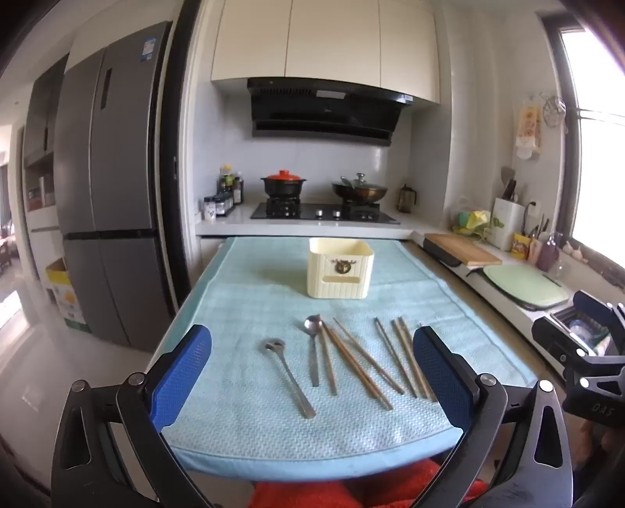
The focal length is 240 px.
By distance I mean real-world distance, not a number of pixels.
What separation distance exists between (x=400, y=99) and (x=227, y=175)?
1095 mm

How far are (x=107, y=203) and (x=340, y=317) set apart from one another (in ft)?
3.897

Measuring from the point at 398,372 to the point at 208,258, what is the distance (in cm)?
97.3

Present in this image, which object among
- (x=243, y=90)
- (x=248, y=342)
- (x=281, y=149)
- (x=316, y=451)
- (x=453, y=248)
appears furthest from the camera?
(x=281, y=149)

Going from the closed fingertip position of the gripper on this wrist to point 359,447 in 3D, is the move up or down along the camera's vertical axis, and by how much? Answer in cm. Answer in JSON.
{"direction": "down", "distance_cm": 22.9}

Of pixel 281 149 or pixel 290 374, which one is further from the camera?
pixel 281 149

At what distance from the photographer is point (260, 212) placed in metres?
1.244

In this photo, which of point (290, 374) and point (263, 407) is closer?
point (263, 407)

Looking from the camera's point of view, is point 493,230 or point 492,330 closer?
point 492,330

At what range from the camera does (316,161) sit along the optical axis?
4.930 ft

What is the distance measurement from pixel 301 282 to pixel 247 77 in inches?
41.13

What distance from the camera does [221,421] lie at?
11.05 inches

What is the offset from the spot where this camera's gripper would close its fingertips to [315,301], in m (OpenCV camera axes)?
(0.014, 0.075, 0.486)

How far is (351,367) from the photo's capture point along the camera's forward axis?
0.407 metres

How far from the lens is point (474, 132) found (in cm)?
99.9

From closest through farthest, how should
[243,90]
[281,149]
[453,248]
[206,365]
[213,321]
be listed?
[206,365] → [213,321] → [453,248] → [243,90] → [281,149]

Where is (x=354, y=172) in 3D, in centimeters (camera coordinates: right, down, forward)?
(29.8, -58.2, 154.9)

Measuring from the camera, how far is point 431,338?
0.306 feet

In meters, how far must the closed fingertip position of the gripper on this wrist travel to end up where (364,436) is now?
0.272

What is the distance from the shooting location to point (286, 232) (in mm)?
1056

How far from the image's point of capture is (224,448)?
0.789 ft

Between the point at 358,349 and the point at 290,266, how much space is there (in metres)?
0.415

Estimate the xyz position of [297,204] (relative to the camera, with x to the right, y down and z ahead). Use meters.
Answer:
(-0.073, -0.294, 1.287)

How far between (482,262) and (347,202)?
31.82 inches

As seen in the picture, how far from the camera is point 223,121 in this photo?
1.275 metres

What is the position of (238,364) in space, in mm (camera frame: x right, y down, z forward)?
(-130, 193, 397)

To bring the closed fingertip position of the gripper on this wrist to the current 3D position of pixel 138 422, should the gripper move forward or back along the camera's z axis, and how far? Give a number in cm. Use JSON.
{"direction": "back", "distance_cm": 8.6}
